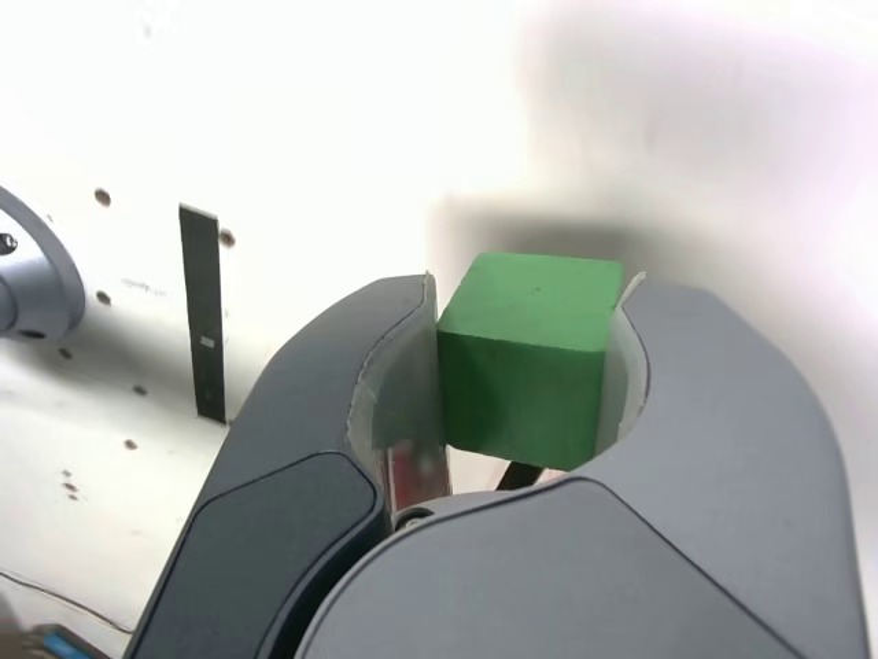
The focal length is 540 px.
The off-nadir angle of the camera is 39 deg.
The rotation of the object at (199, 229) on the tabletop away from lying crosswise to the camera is 77 deg.
